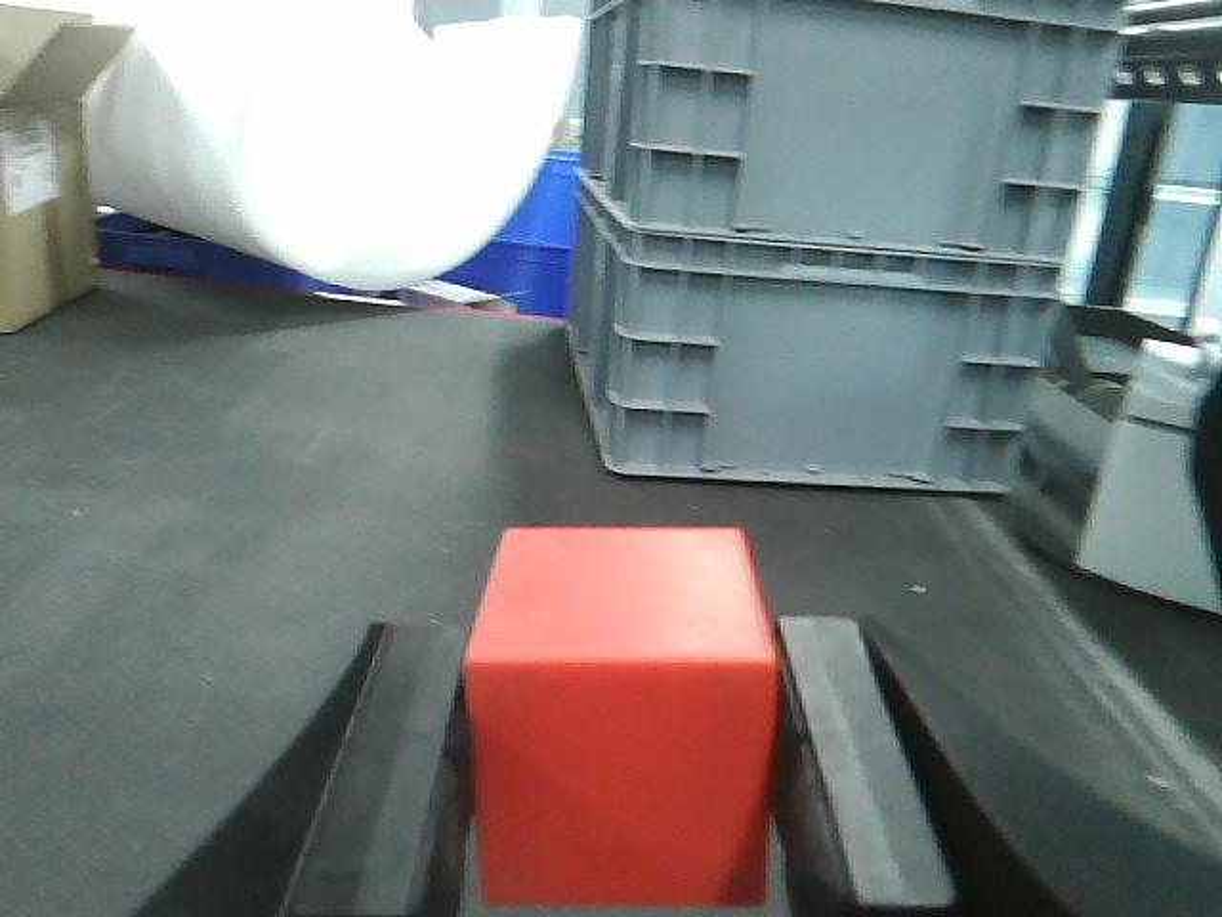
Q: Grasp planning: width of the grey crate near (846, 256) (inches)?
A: 8.6 inches
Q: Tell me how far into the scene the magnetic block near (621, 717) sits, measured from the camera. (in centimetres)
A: 9.9 centimetres
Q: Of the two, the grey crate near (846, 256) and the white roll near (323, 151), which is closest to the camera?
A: The grey crate
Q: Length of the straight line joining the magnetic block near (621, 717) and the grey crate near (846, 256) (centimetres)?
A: 76.7 centimetres
